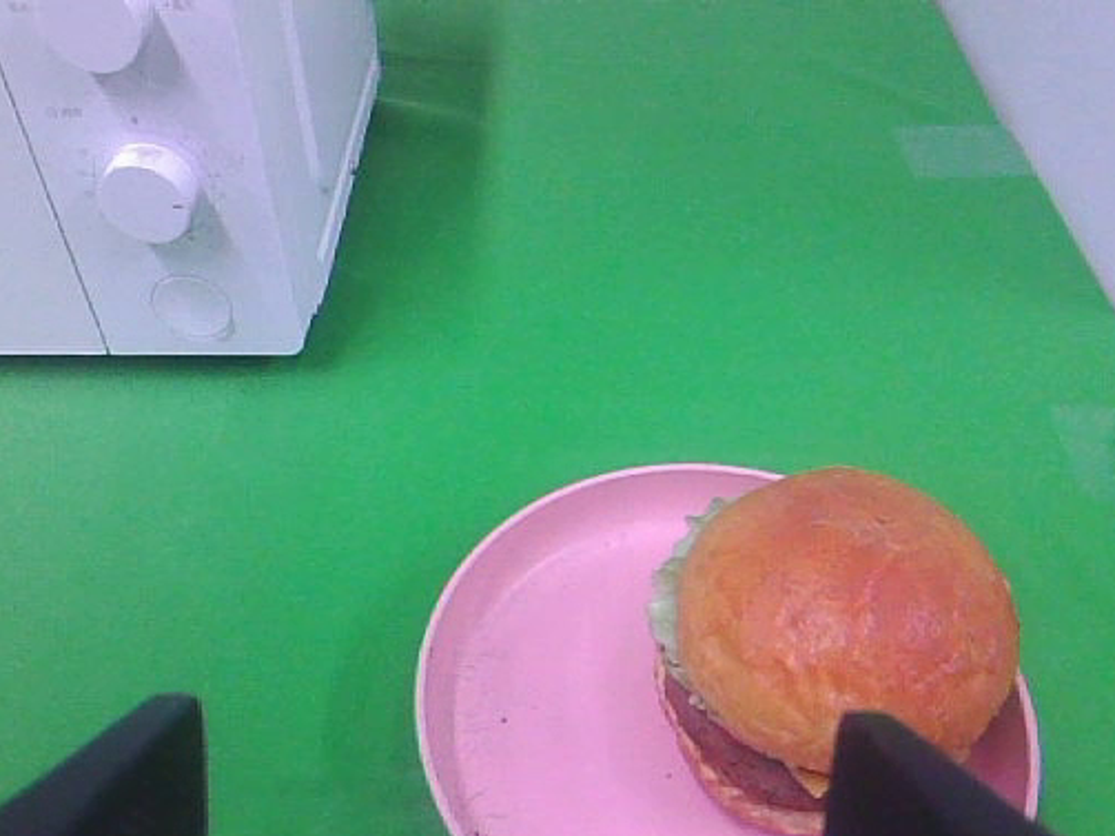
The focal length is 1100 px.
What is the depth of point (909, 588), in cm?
31.6
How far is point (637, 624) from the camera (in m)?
0.421
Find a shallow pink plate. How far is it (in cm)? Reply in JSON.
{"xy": [548, 757], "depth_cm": 38.5}
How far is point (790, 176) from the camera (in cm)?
63.7
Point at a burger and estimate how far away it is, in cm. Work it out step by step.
Position in the image: (827, 633)
Edges: (670, 719), (988, 553)
Size in the image = √((988 - 670)² + (719 - 553)²) = 359 px
Actual size ≈ 11.2 cm
Distance = focal length · actual size / size in the image = 1100 · 11.2 / 359 = 34.3 cm
